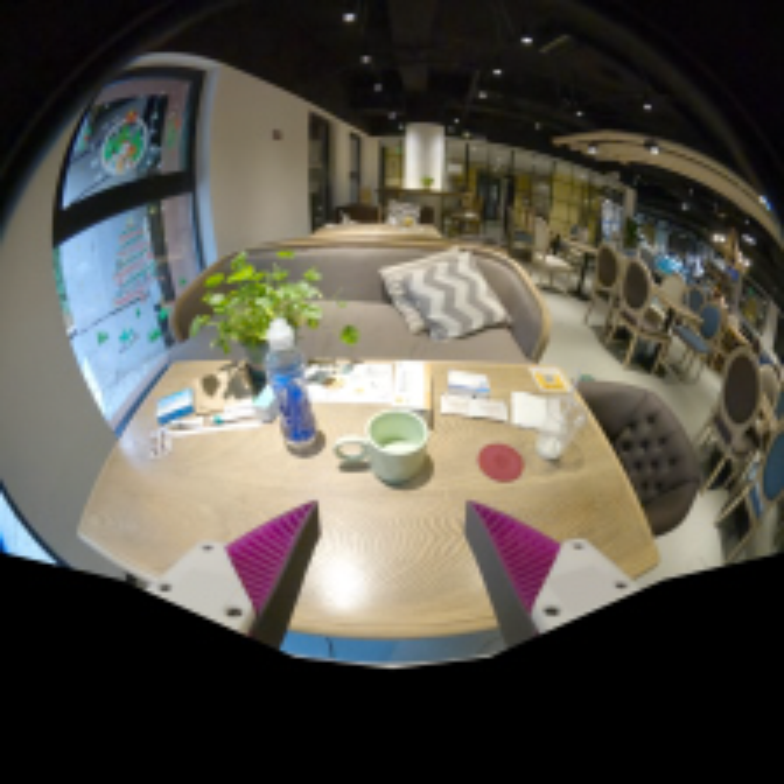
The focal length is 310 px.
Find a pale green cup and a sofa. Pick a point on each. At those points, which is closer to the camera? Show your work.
Pale green cup: pixel (397, 439), depth ≈ 54.8 cm
Sofa: pixel (369, 316), depth ≈ 146.9 cm
Depths: 54.8 < 146.9
Closer: pale green cup
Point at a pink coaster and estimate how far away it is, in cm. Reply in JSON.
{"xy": [502, 460], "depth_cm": 53.5}
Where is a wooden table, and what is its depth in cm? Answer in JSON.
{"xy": [369, 519], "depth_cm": 43.7}
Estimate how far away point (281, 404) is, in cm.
48.7
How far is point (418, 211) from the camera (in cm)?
359.7
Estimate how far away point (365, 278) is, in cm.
156.6
